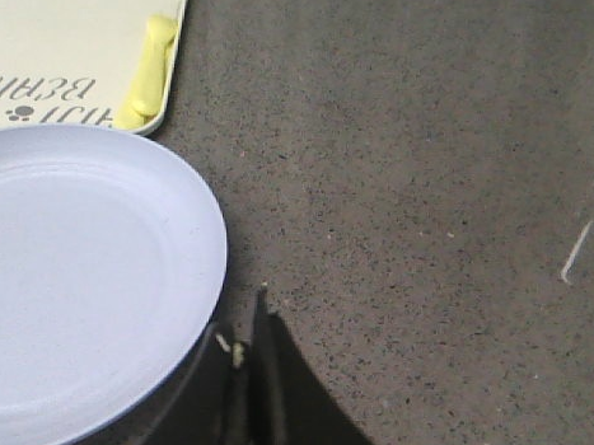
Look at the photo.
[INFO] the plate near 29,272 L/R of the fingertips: Left
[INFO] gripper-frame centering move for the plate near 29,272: Left 12 centimetres, down 10 centimetres
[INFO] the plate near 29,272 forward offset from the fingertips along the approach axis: 23 centimetres
